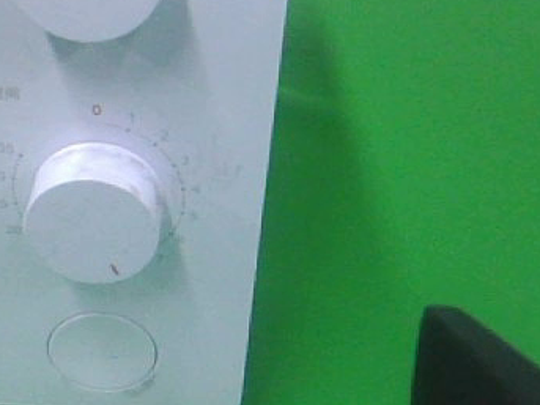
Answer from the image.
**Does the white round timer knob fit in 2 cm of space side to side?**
No.

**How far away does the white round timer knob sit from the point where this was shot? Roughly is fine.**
20 cm.

